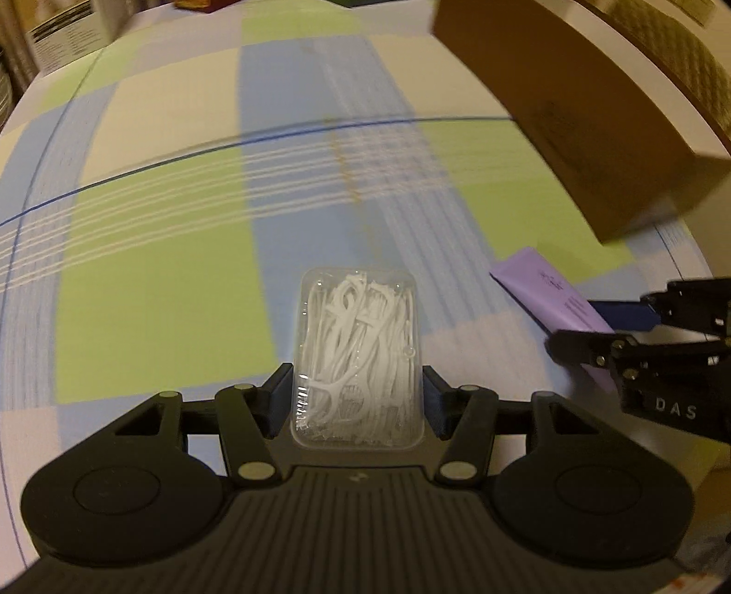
nearer the camera? the point at (347, 63) or the point at (205, 366)
Answer:
The point at (205, 366)
Check whether the distance from the camera to the point at (371, 369) is below 300mm.
Answer:
Yes
what is distance of the point at (249, 469) to the camera
Answer:
61mm
How far does the camera sit from the point at (185, 149)?
Answer:
219mm
The point at (507, 133) is how far from the camera?
Answer:
269mm
